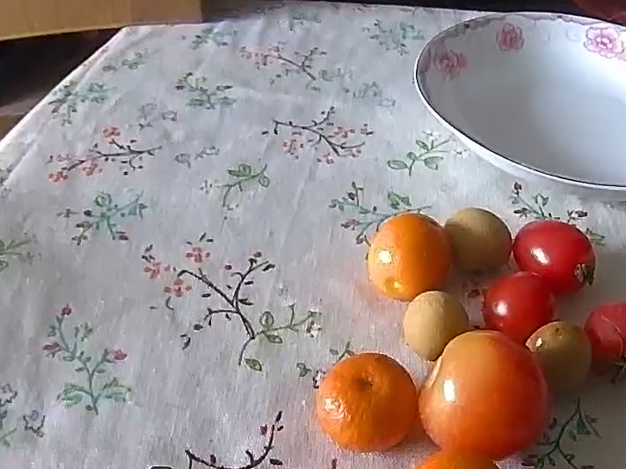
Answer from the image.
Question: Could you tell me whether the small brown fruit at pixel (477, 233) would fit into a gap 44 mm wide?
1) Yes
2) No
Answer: 1

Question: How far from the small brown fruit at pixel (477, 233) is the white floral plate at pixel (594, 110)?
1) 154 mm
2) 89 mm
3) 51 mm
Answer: 1

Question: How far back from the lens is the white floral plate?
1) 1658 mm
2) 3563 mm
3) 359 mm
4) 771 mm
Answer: 3

